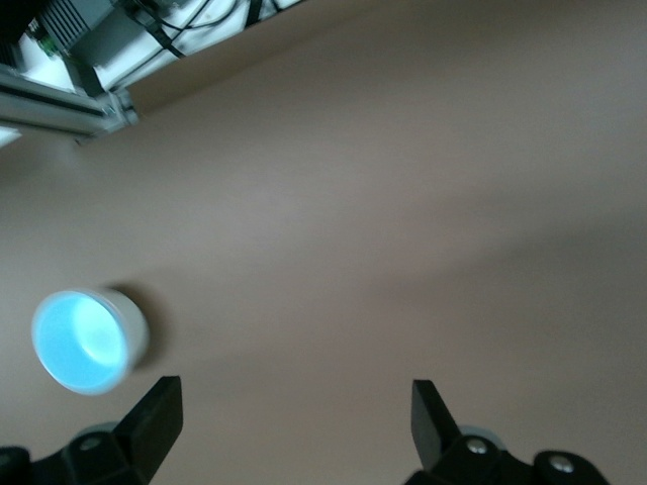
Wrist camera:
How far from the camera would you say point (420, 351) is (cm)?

43.9 cm from the camera.

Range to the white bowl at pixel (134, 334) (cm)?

Roughly 47.3 cm from the viewpoint.

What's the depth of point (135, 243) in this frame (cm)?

Maybe 48.7 cm.

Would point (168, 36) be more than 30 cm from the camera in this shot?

yes

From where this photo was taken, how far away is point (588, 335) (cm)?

The camera is 40.4 cm from point (588, 335).

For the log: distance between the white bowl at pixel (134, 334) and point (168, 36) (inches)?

I'd say 13.8 in.

